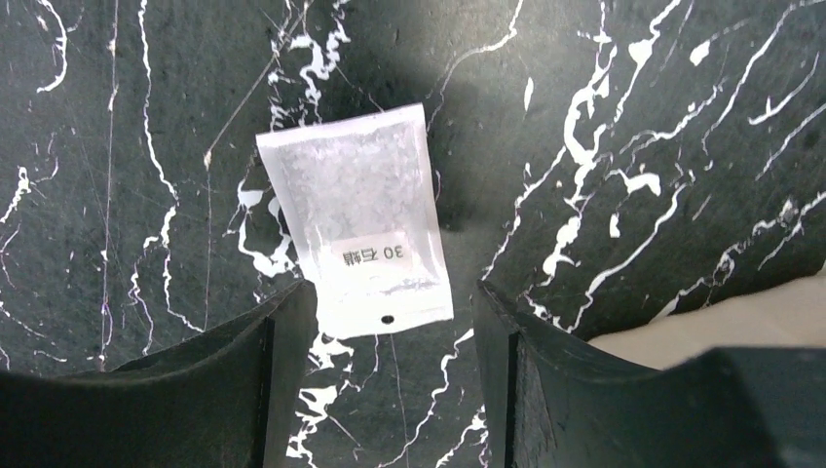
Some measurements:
Question: How far does the TCP still need to travel forward to reach the level of the white labelled packet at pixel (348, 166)? Roughly is fine.
Answer: 37 millimetres

Question: Is the pointing axis of your fingers within 50 millimetres of the white labelled packet?
Answer: Yes

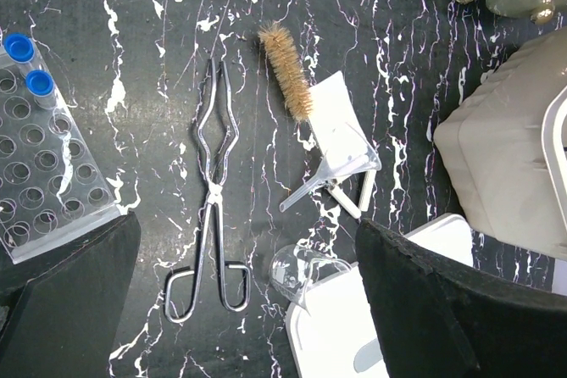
Question: How far does the TCP still need to travel forward to reach the level of the white bin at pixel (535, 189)? Roughly is fine.
Answer: 143 millimetres

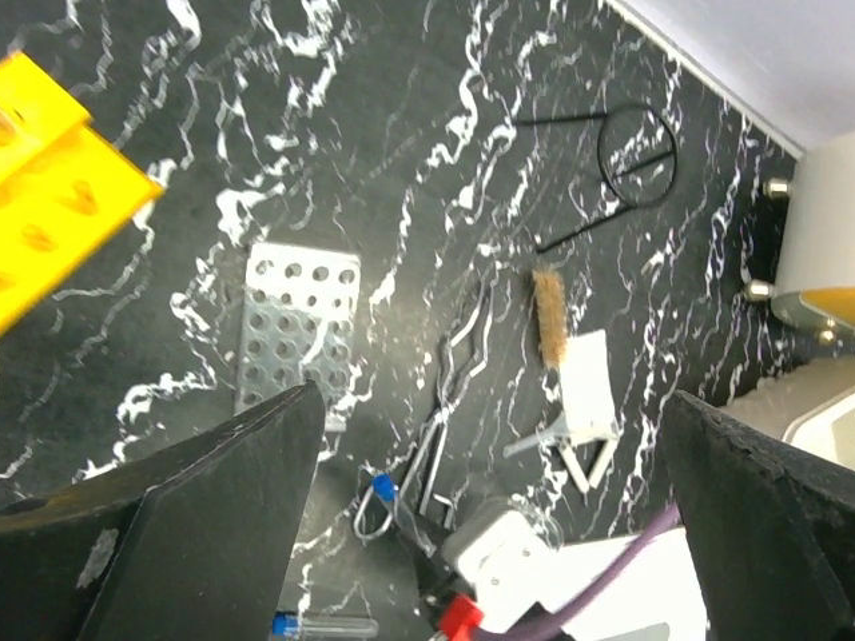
Question: How far does the TCP still need to travel forward to reach the level of the brush? Roughly is fine.
Answer: 284 millimetres

